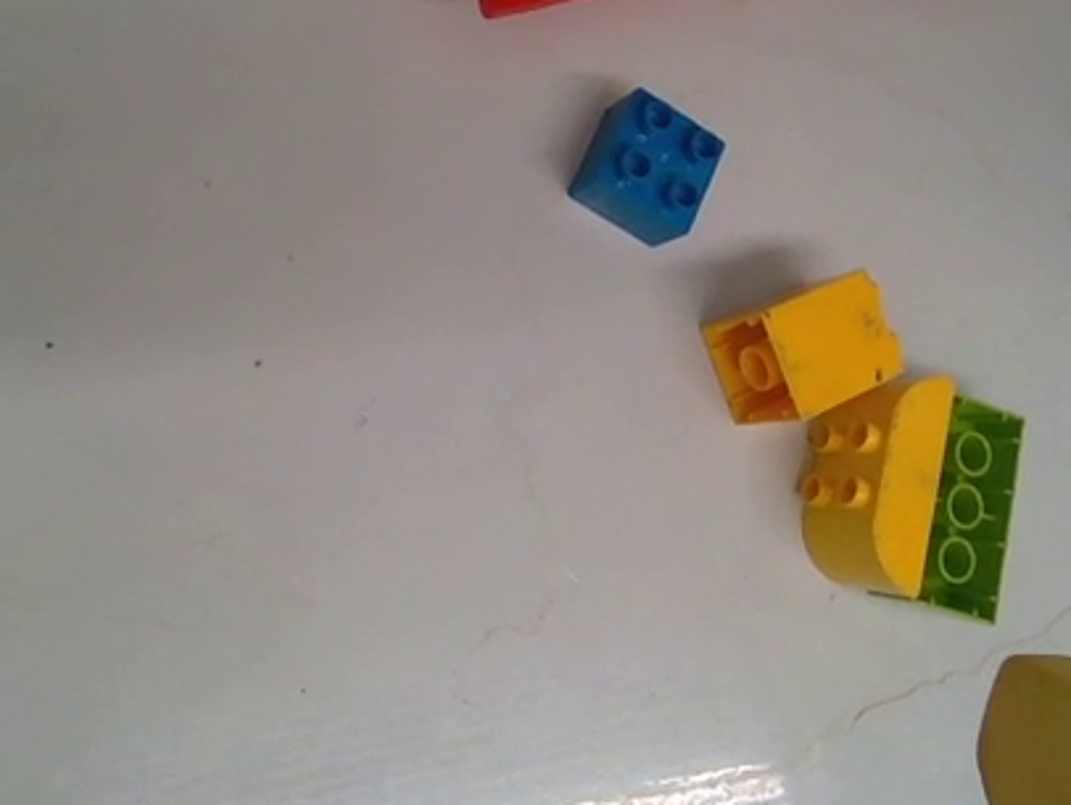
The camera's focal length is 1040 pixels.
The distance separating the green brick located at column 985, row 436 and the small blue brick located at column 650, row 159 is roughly 14.1 cm.
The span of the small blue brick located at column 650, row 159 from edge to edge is 3.4 cm.
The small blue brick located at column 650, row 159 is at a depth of 28.2 cm.
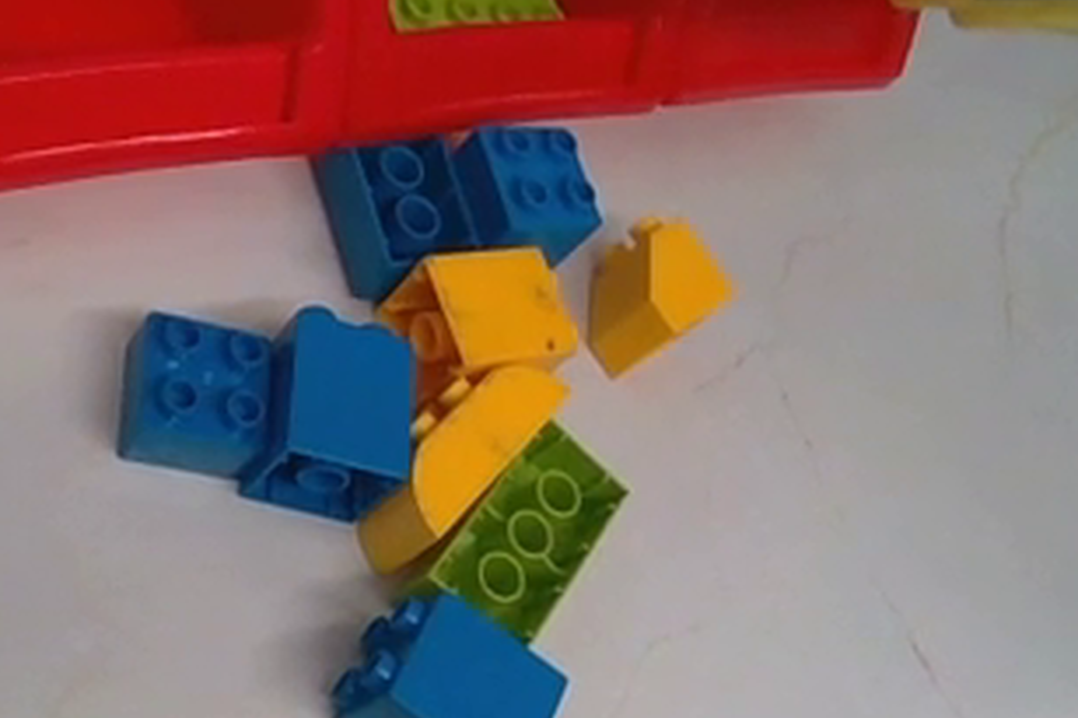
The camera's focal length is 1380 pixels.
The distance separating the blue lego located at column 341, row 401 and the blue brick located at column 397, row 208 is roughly 6.7 cm.
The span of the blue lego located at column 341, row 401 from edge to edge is 3.6 cm.
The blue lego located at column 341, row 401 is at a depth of 32.7 cm.
